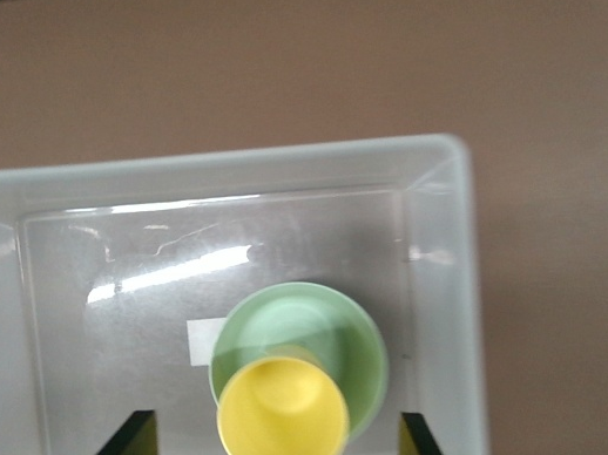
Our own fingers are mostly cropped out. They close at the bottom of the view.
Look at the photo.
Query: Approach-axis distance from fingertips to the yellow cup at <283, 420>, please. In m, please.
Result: 0.164 meters
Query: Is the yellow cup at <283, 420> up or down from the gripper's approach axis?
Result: Down
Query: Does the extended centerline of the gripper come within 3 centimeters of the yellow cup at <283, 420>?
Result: No
